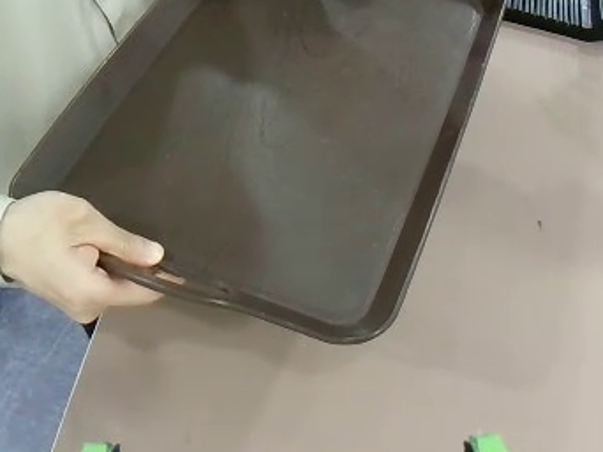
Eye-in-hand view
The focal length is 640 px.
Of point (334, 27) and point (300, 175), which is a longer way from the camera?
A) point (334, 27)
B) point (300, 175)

A

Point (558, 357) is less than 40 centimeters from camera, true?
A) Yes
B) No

B

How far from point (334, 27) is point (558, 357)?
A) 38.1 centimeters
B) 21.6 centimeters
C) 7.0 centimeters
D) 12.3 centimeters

A

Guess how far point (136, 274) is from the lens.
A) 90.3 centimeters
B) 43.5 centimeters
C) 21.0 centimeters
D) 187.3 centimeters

B

